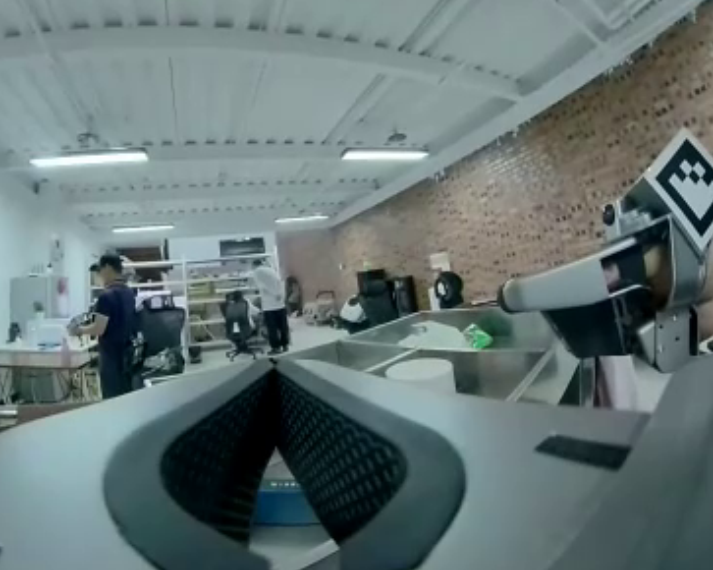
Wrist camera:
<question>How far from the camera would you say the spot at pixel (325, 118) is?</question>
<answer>It's 113.2 inches away.</answer>
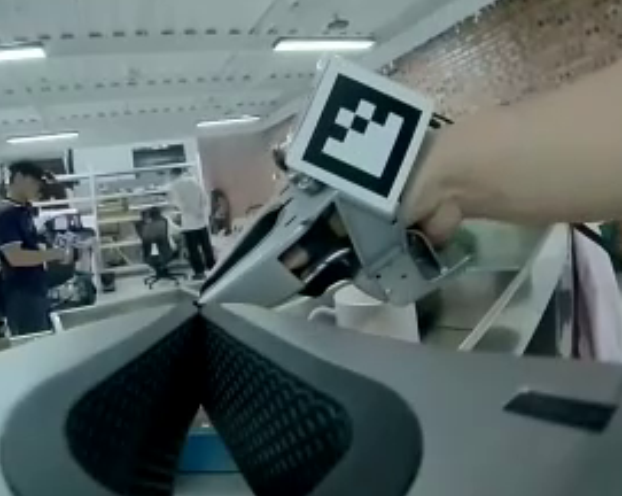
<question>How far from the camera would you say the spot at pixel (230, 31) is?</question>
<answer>It's 112.5 inches away.</answer>
